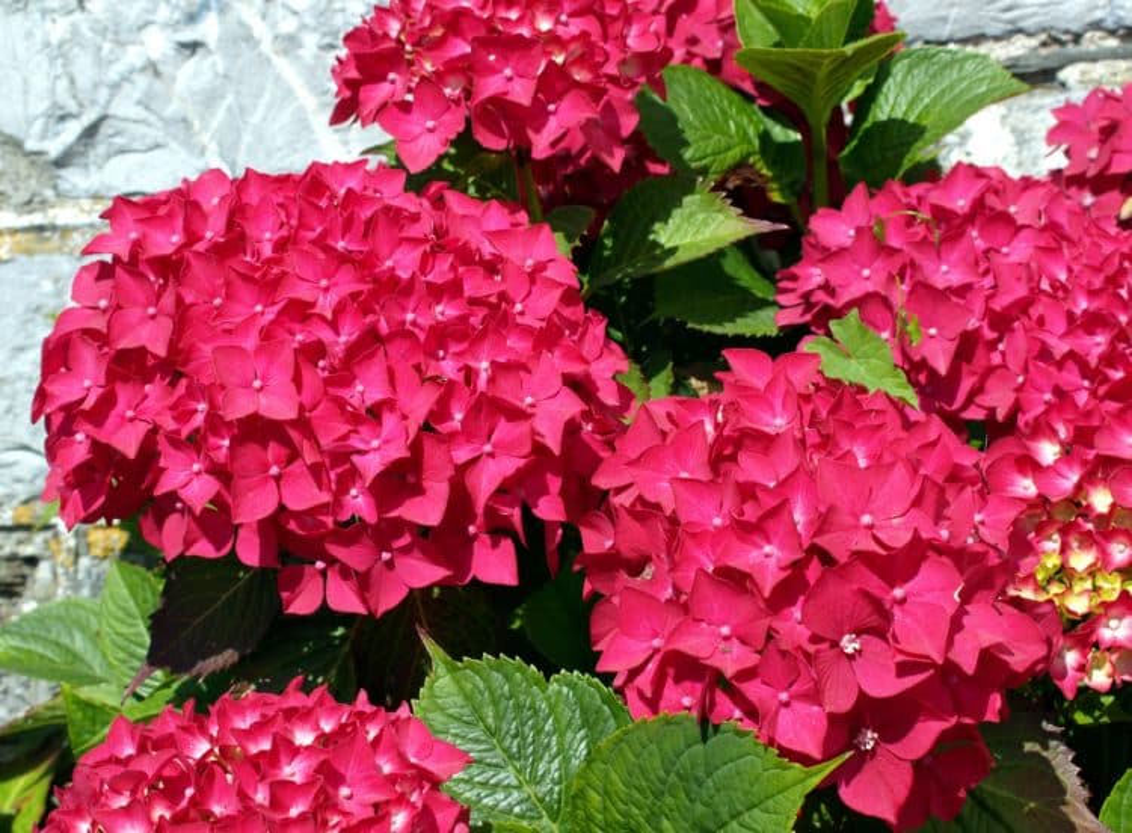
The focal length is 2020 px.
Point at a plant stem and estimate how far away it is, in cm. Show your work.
Pixel: (818, 166)
Opposite edges: (817, 124), (820, 207)
Apparent span = sqrt((820 - 817)^2 + (207 - 124)^2) = 83 px
True span ≈ 3.3 cm
Depth = focal length * true span / apparent span = 2020 * 3.3 / 83 = 80.3 cm
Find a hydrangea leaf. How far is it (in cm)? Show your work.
Pixel: (515, 734)
Opposite edges: (421, 690), (580, 765)
Apparent span = sqrt((580 - 421)^2 + (765 - 690)^2) = 176 px
True span ≈ 5.2 cm
Depth = focal length * true span / apparent span = 2020 * 5.2 / 176 = 59.7 cm
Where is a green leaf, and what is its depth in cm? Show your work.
Pixel: (689, 782)
Opposite edges: (571, 785), (839, 764)
Apparent span = sqrt((839 - 571)^2 + (785 - 764)^2) = 269 px
True span ≈ 7.2 cm
Depth = focal length * true span / apparent span = 2020 * 7.2 / 269 = 54.1 cm
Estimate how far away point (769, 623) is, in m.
0.557
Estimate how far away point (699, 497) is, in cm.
58.1
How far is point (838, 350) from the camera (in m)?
0.682
